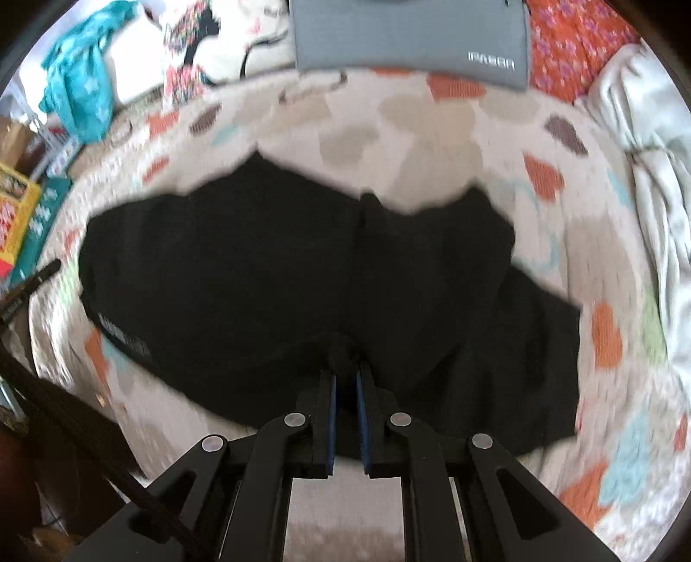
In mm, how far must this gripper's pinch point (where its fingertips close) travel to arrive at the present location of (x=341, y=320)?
29

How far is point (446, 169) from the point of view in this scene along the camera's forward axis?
0.205 metres

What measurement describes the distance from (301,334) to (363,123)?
9.09 inches

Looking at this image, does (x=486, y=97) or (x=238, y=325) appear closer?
(x=238, y=325)

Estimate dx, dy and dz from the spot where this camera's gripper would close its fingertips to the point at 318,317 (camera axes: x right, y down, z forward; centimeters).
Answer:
(-1.5, -2.5, 2.2)

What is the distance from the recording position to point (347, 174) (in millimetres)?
217

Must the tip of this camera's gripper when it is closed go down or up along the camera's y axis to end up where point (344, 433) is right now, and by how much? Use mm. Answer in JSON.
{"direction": "down", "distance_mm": 28}

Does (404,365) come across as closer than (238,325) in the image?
Yes

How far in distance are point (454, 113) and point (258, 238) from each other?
257 millimetres

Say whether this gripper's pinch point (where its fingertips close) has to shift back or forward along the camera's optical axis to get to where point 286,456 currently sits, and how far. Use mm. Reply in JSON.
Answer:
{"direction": "back", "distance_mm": 67}

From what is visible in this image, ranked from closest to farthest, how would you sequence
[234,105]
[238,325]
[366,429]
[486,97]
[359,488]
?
1. [366,429]
2. [359,488]
3. [238,325]
4. [486,97]
5. [234,105]

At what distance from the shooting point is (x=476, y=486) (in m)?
0.048

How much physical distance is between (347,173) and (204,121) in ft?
1.100

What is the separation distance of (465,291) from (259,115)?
0.355 metres

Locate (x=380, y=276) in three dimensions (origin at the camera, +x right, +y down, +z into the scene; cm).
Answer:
(2.2, -1.2, 15.0)

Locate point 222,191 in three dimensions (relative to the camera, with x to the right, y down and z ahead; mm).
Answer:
(-110, -98, 212)

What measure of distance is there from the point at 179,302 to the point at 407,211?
0.636 feet

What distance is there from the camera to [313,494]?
0.129 m

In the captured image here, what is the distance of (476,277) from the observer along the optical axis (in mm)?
147

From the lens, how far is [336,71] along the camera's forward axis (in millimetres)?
305

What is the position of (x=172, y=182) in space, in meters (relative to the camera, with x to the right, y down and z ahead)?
(-0.241, -0.164, 0.295)

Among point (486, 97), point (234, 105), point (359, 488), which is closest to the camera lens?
point (359, 488)

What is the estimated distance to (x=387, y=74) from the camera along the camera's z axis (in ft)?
0.916

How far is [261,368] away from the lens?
152mm

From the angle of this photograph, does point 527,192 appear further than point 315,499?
Yes

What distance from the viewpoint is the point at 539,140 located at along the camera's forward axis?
20.0cm

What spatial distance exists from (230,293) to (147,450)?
17.4 cm
